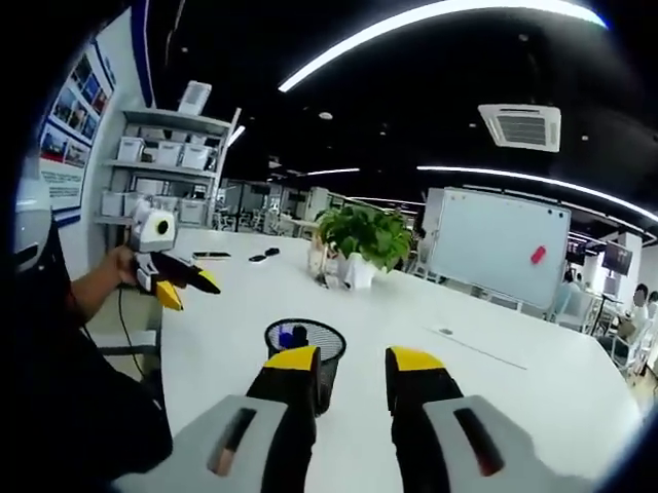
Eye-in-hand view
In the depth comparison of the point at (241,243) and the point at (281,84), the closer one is the point at (241,243).
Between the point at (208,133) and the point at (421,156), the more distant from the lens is the point at (421,156).
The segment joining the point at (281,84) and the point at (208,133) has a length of 3.9ft.
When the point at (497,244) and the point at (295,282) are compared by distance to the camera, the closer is the point at (295,282).
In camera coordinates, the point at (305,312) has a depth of 1.7ft.
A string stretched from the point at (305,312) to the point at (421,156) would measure 13.7ft.
